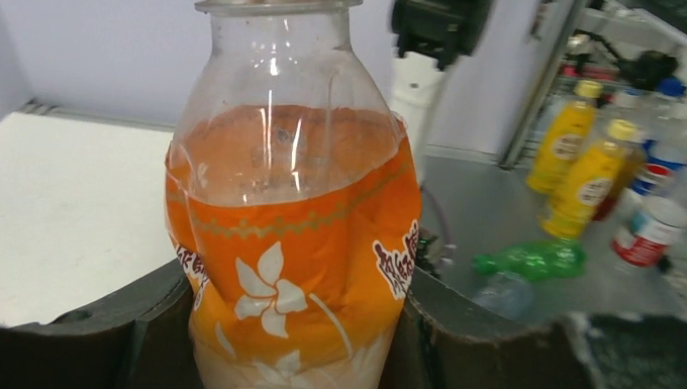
depth of pixel 241,109 Answer: It's about 75mm away.
Roughly how far is pixel 16,12 from pixel 273,87 in the actual scene? Answer: Just about 1022mm.
i need the depth for pixel 34,28 Answer: Pixel 34,28 sits about 825mm away.
the depth at pixel 273,87? Answer: Depth: 75mm.
What's the depth of pixel 520,314 in this frame? Answer: 617mm, roughly.
What's the camera-distance offset of pixel 148,136 beyond pixel 631,233? Answer: It's 171mm farther away.
